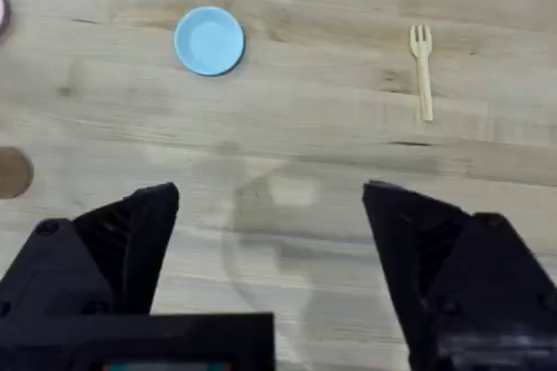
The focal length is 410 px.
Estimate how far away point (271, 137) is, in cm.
47.3
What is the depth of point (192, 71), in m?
0.473
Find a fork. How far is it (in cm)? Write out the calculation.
Pixel: (420, 36)
Endpoints: (420, 25), (422, 119)
Size in the image = sqrt((422 - 420)^2 + (119 - 25)^2) = 94 px
True size ≈ 11.2 cm
Depth = focal length * true size / size in the image = 410 * 11.2 / 94 = 48.9 cm
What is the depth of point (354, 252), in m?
0.471
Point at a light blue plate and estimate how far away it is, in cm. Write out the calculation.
Pixel: (209, 40)
Endpoints: (174, 41), (244, 41)
Size in the image = 244 - 174 = 70 px
True size ≈ 8.0 cm
Depth = focal length * true size / size in the image = 410 * 8.0 / 70 = 46.9 cm
